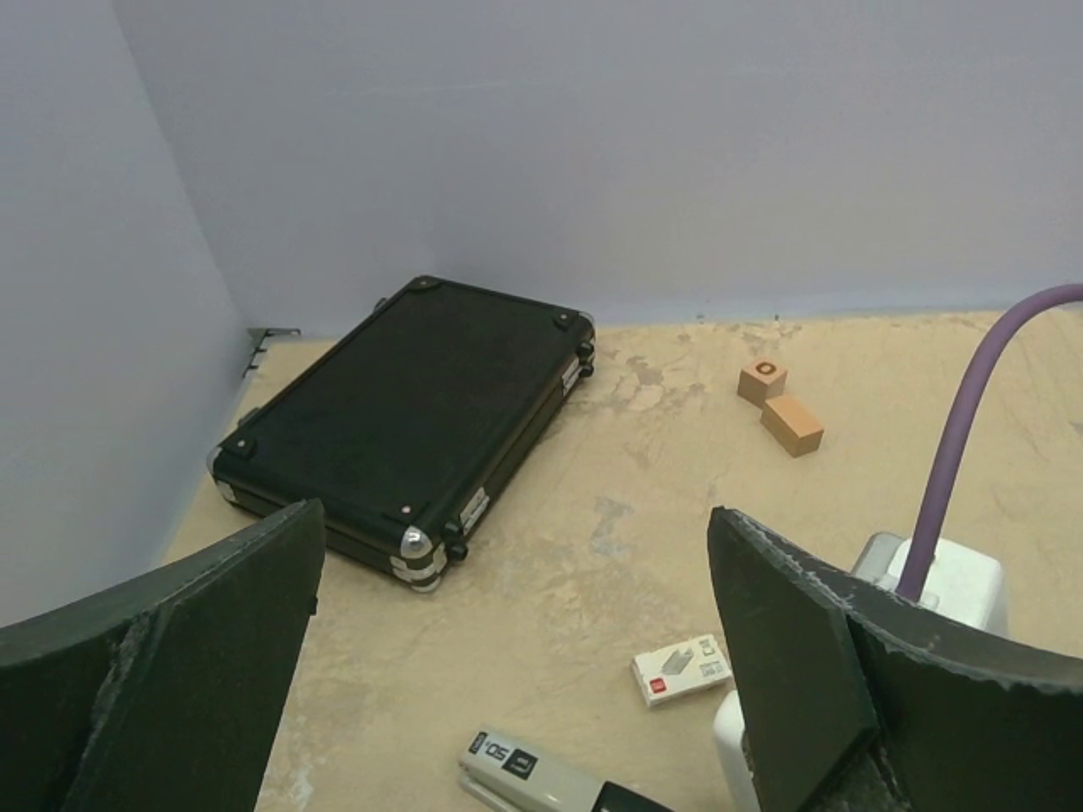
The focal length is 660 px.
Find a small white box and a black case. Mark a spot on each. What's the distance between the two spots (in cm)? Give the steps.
Small white box: at (679, 669), depth ≈ 40.6 cm
Black case: at (412, 423), depth ≈ 51.5 cm
Gap in the image plane ≈ 24.0 cm
Depth gap = 51.5 − 40.6 = 10.9 cm
Total distance = √(gap in the image plane² + depth gap²) = √(24.0² + 10.9²) = 26.4 cm
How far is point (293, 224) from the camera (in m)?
0.667
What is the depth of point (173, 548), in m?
0.515
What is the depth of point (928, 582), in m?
0.231
